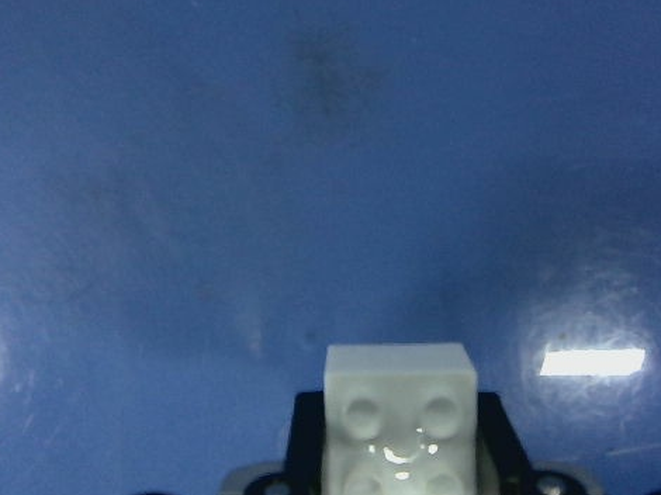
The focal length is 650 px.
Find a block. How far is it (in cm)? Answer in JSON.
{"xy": [400, 401], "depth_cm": 12.9}
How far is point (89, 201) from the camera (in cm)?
17.2
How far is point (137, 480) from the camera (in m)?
0.18
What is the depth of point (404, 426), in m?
0.13
